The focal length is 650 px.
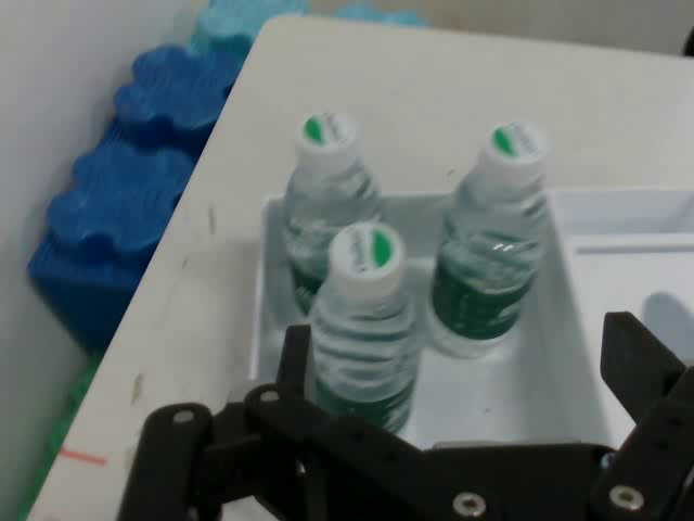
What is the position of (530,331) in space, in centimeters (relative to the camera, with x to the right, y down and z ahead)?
(13.0, 5.1, 46.6)

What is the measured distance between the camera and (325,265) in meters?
0.369

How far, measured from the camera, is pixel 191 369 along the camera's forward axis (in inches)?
17.93

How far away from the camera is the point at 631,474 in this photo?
3.86 inches

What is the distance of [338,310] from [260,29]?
48.8 centimetres

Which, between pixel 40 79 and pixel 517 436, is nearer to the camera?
pixel 517 436

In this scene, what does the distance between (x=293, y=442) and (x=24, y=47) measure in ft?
1.805

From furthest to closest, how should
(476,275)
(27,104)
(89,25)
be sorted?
1. (89,25)
2. (27,104)
3. (476,275)

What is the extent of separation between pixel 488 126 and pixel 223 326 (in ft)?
0.977

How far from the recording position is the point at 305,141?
0.316m

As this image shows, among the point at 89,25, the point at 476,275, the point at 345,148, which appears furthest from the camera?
the point at 89,25

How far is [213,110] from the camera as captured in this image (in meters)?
0.631

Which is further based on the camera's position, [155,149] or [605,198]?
[155,149]

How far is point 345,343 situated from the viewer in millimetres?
302

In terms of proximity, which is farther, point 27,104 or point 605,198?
point 27,104

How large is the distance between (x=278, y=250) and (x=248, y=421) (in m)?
0.346

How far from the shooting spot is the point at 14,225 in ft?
1.909

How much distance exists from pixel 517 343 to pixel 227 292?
21.5 cm

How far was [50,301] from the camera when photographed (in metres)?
0.641

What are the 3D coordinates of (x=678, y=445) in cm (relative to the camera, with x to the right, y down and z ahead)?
(5.2, 2.9, 10.4)

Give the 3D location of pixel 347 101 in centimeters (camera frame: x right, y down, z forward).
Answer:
(0.0, -14.8, 61.6)

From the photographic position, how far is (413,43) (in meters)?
0.665

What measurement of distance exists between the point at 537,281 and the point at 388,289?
0.224 meters
